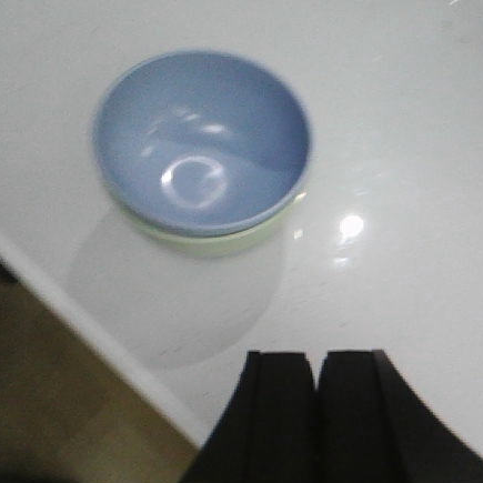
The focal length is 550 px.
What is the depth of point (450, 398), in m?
0.344
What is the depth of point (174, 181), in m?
0.381
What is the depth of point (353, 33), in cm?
51.1
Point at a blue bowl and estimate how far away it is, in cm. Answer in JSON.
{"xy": [202, 136], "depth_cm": 39.5}
